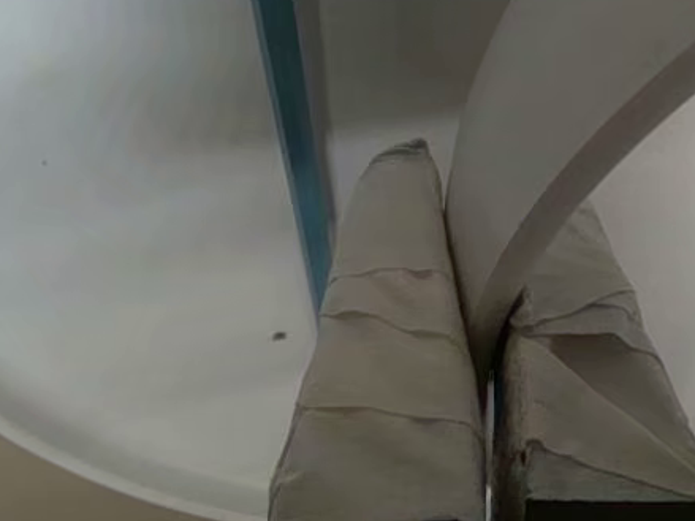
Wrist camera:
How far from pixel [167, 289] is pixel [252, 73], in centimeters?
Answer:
roughly 6.1 cm
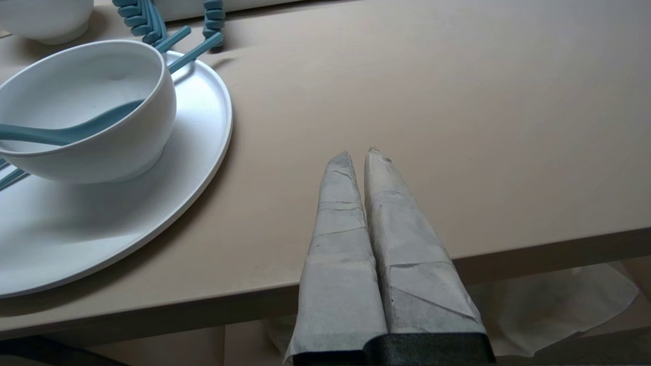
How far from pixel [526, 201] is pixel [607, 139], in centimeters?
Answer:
roughly 8.6 cm
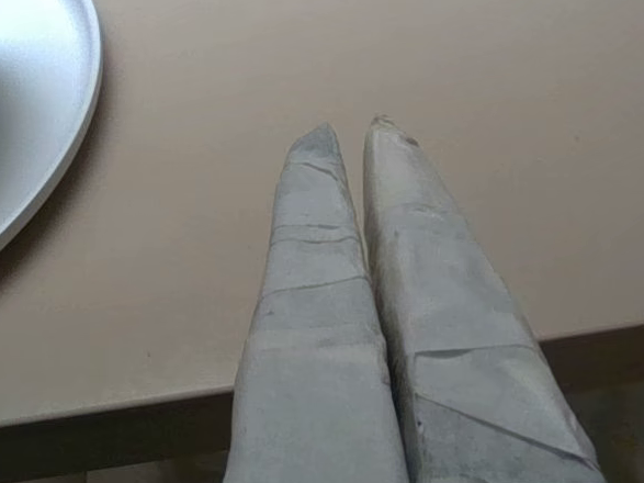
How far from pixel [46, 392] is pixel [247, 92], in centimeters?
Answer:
roughly 12.4 cm
